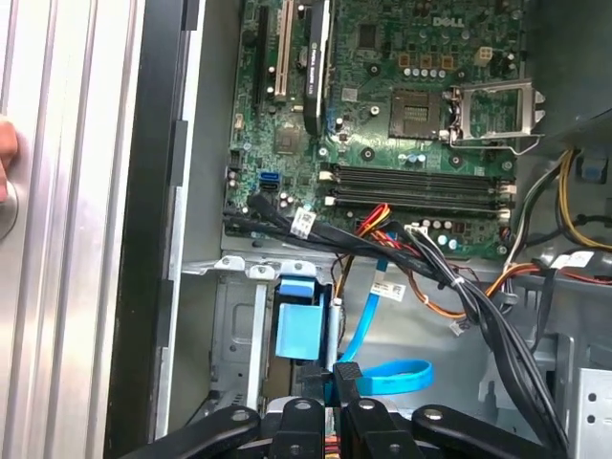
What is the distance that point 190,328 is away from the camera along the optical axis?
27.7 centimetres

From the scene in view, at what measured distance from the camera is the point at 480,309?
255 millimetres

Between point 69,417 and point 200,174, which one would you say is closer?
point 200,174

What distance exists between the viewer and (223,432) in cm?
9.7

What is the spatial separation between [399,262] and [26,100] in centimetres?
38.2

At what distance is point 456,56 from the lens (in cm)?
32.7

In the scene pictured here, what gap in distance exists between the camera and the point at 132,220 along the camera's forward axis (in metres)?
0.175

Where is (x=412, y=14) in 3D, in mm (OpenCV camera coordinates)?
(96, -193, 331)

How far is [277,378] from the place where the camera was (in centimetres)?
19.1

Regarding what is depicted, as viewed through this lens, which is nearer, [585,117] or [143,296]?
[143,296]

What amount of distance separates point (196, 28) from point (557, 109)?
25.9 cm

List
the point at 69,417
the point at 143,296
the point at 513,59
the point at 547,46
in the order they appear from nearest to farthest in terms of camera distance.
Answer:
the point at 143,296 < the point at 547,46 < the point at 513,59 < the point at 69,417

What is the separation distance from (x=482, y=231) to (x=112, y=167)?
342 mm

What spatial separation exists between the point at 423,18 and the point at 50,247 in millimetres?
404

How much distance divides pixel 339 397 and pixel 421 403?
0.244 meters

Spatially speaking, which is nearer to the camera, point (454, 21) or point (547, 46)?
point (547, 46)

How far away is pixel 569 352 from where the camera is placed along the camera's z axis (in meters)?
0.234

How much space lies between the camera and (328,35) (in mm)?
264

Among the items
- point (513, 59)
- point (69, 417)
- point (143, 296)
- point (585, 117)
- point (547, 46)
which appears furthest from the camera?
point (69, 417)

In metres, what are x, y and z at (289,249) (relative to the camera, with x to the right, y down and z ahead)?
(-0.013, 0.014, 0.339)

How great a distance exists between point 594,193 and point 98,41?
47.9 centimetres

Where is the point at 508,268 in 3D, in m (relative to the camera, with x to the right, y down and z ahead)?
(0.165, 0.028, 0.304)

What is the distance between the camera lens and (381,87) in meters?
0.330
